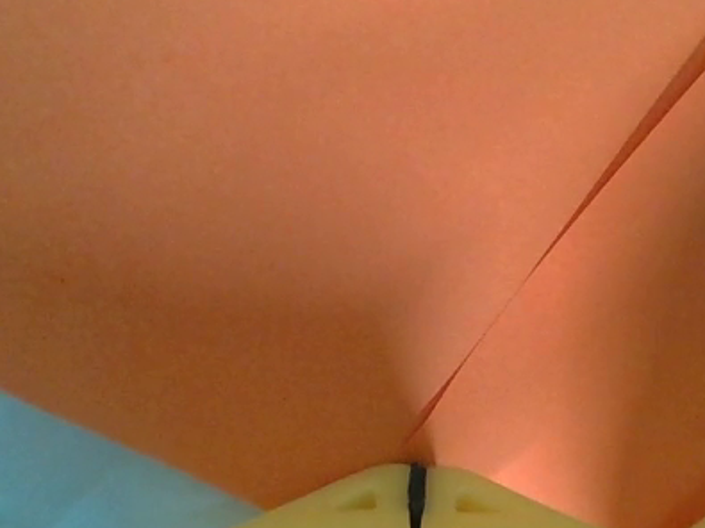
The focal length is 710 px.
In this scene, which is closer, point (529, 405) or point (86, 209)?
point (86, 209)

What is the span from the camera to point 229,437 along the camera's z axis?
0.083 m

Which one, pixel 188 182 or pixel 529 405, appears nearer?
pixel 188 182

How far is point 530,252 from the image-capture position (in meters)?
0.089

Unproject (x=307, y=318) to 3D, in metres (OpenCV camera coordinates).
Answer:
(-0.005, 0.006, 0.081)

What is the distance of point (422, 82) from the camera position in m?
0.076

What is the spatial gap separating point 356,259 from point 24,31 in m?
0.039

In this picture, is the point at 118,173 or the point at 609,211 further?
the point at 609,211

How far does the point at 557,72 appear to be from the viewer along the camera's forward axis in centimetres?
8.2

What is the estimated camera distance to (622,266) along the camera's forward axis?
0.311 feet

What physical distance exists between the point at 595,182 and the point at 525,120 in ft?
0.047

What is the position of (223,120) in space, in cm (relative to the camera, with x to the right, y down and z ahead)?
(-1.3, -1.4, 7.1)

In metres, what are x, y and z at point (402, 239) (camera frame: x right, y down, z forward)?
(0.006, -0.003, 0.082)

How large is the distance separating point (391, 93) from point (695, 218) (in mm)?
51

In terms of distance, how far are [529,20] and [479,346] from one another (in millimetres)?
41

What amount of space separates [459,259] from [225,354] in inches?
1.16

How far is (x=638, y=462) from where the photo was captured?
0.109m

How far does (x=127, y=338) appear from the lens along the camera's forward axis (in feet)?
0.245

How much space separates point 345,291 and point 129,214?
2.5cm

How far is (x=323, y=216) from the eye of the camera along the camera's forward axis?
7.8cm

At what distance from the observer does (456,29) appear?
2.98 inches
